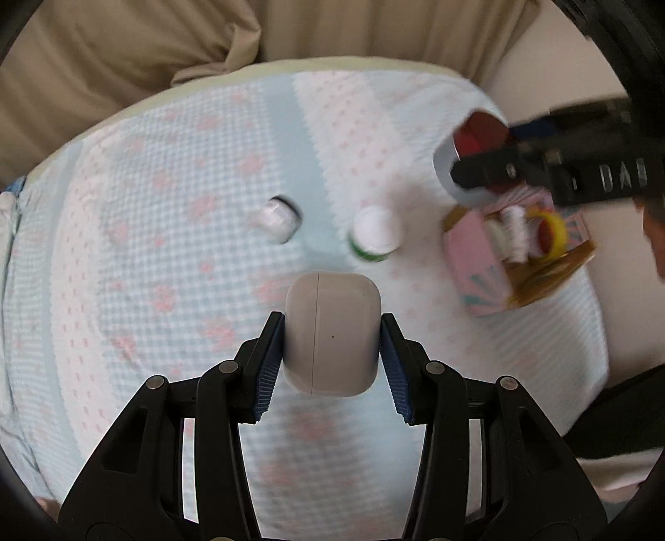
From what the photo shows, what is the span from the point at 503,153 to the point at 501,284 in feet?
0.803

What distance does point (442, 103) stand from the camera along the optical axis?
0.518 metres

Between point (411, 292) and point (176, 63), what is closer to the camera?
point (411, 292)

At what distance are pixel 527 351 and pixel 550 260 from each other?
0.540ft

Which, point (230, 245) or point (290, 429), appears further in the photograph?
point (230, 245)

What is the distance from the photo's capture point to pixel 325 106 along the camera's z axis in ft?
1.507

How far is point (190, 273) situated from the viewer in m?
0.321

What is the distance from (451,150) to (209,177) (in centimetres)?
37.7

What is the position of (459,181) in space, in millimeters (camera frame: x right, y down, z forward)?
(67, -40, 120)

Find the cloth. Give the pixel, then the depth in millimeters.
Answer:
[166,291], 306 millimeters

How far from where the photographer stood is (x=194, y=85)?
470 mm

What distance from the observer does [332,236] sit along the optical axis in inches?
14.43

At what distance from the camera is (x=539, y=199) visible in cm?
41.1

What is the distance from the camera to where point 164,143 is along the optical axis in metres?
0.390

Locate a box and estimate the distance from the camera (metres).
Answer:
[515,262], 0.350 metres

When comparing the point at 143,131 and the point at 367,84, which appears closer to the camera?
the point at 143,131

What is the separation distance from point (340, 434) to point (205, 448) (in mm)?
294

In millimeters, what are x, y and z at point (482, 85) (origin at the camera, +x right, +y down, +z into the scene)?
(540, -618, 654)

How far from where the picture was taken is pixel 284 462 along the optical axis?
0.810 feet

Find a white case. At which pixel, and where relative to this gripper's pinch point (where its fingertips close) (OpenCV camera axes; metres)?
(333, 333), offset (0.000, -0.005, -0.034)
